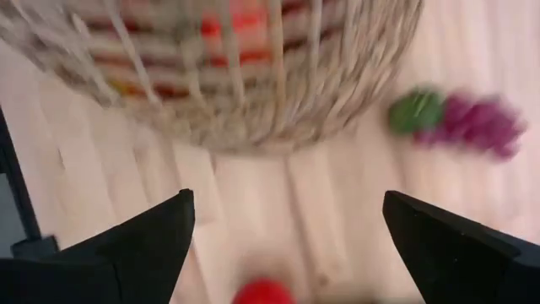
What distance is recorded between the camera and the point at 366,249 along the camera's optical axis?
338 millimetres

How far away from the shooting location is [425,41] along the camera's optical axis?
1.003 feet

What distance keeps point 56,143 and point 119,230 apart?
349mm

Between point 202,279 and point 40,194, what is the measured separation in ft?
0.757

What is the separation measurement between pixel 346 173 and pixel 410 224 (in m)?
0.244

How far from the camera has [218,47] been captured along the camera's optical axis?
0.144 metres

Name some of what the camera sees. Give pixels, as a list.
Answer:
- red fruit (263, 293)

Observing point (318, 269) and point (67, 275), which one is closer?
point (67, 275)

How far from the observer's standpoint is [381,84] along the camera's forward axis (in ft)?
1.004

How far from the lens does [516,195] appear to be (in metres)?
0.319

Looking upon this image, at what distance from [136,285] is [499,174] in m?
0.396

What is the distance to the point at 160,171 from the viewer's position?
33.5cm

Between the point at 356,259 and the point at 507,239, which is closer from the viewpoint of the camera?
the point at 507,239

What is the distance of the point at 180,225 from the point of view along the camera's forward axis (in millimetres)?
89

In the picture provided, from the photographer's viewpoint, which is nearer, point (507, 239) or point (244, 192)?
point (507, 239)

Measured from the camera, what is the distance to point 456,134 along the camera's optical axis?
0.898ft

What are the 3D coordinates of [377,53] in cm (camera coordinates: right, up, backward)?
(12.2, 11.0, -30.1)

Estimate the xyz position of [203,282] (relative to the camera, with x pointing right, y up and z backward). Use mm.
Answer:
(-81, -166, -347)
